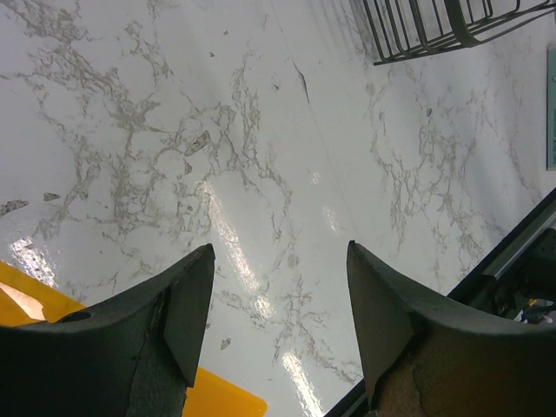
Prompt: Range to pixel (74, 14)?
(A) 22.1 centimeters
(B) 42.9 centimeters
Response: (A) 22.1 centimeters

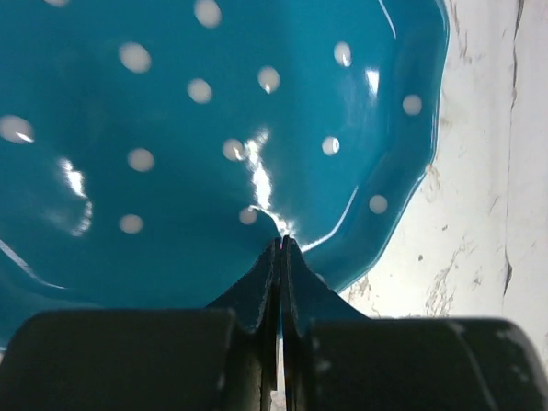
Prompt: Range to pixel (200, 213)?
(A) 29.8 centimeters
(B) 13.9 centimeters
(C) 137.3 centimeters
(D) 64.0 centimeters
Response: (B) 13.9 centimeters

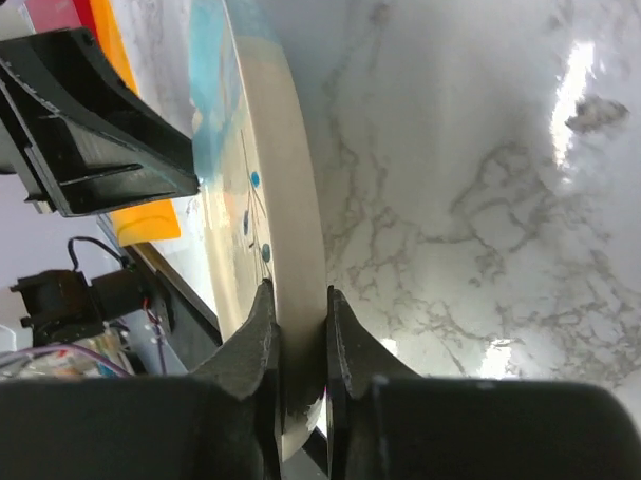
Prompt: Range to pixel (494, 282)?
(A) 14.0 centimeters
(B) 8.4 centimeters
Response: (A) 14.0 centimeters

